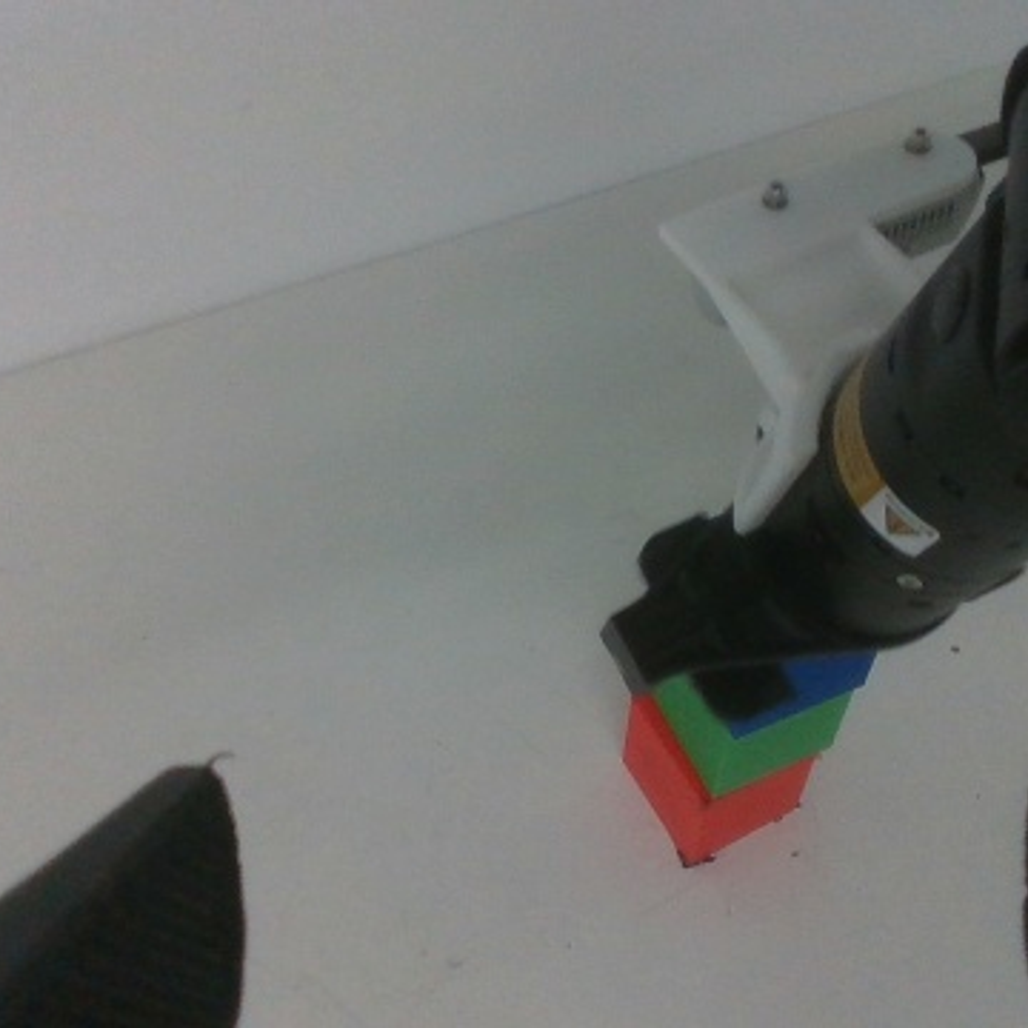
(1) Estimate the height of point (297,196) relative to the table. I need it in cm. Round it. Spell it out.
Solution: five centimetres
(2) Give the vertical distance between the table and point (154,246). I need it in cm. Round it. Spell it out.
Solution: five centimetres
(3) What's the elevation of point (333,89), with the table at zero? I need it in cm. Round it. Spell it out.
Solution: ten centimetres
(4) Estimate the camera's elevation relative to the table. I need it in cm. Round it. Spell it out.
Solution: forty-six centimetres
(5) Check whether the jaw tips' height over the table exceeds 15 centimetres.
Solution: yes
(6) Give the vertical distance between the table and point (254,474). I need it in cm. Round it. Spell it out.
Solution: zero centimetres
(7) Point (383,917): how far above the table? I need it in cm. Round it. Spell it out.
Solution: zero centimetres
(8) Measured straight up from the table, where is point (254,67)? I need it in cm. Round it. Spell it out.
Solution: thirteen centimetres
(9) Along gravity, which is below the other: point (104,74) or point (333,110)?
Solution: point (333,110)
